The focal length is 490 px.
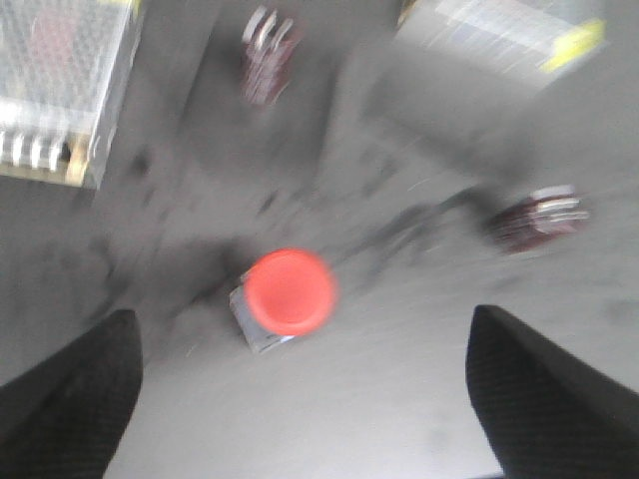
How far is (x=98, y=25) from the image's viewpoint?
0.280 meters

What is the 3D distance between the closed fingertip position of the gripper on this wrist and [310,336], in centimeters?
16.9

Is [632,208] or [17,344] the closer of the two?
[17,344]

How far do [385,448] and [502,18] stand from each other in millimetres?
292

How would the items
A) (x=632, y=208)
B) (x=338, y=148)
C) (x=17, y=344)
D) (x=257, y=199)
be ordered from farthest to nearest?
(x=632, y=208) > (x=338, y=148) > (x=257, y=199) > (x=17, y=344)

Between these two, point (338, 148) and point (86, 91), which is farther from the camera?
point (338, 148)

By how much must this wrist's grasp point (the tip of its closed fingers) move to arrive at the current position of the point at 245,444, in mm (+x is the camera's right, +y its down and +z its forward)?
(-33, 89, 140)

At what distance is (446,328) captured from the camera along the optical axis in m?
0.303

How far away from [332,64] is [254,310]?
20.7cm

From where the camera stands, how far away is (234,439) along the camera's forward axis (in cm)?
26.0

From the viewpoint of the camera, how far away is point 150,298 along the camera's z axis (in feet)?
0.897

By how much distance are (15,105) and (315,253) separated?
18.0 cm

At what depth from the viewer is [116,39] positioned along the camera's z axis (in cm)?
28.0

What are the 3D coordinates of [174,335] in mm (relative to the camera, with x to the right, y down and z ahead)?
(-72, 64, 270)

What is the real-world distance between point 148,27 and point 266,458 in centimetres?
27.6

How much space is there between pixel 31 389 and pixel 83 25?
253 mm

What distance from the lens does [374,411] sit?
0.916ft

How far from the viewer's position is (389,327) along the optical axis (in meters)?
0.296

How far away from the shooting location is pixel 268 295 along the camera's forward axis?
0.213m

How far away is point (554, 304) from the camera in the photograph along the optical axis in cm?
32.4

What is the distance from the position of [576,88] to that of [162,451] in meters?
0.386

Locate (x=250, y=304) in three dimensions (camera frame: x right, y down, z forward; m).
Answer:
(-0.025, 0.038, 0.214)

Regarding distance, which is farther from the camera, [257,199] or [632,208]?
[632,208]

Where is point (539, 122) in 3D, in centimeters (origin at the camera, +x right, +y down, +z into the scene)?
(17.4, -7.2, 37.2)

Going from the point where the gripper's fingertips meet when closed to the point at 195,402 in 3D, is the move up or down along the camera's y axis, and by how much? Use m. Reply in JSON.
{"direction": "down", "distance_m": 0.068}

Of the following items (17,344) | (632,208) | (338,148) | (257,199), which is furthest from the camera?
(632,208)

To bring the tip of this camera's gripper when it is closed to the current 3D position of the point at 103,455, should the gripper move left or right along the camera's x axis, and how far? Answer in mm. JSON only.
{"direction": "left", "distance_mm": 40}
